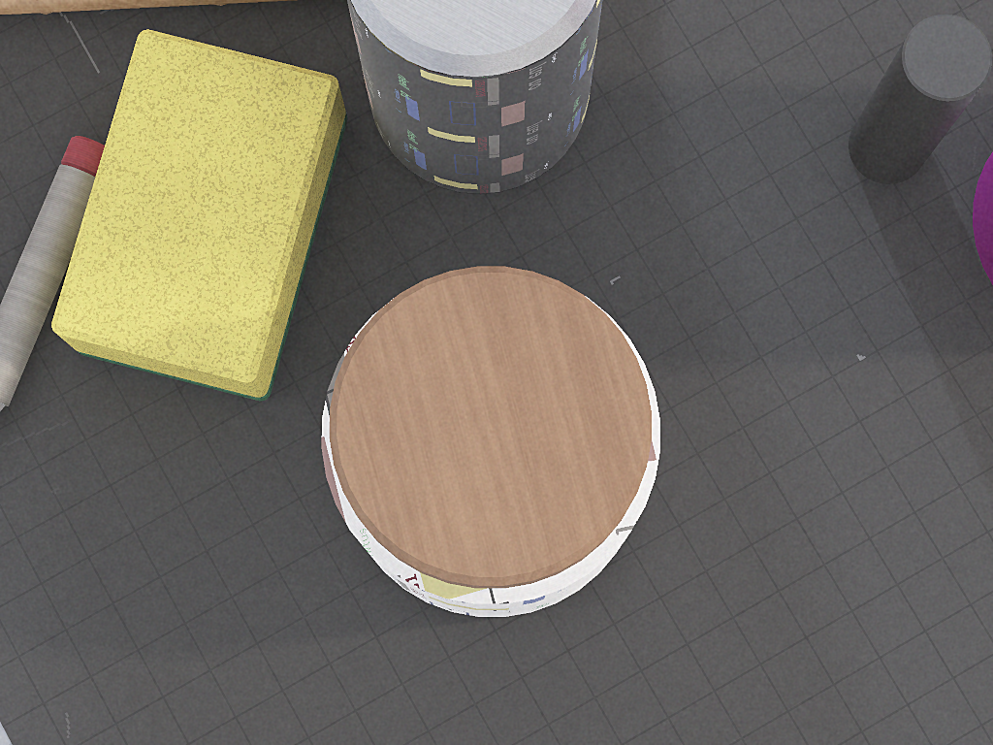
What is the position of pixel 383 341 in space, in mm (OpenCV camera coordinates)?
(-28, -8, 514)

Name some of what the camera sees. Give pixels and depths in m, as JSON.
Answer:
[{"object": "sponge", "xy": [203, 215], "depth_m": 0.578}]

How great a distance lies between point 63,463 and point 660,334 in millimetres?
180

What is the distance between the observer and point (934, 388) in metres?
0.61

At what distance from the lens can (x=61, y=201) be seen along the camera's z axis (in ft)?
1.98

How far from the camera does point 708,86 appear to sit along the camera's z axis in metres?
0.62

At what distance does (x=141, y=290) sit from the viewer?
1.886ft

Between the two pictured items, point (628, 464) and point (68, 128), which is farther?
point (68, 128)

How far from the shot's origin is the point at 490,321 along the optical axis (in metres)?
0.52

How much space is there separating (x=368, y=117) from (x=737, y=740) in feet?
0.70

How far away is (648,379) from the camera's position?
532 mm

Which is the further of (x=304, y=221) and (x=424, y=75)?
(x=304, y=221)

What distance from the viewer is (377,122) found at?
23.76 inches

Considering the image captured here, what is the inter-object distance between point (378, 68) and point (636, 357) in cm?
10.0

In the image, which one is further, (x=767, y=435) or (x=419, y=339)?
(x=767, y=435)

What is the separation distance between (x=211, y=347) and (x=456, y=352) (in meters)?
0.09

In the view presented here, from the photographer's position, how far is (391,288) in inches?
24.11

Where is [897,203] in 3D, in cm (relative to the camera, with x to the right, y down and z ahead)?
(12.0, -5.1, 61.6)
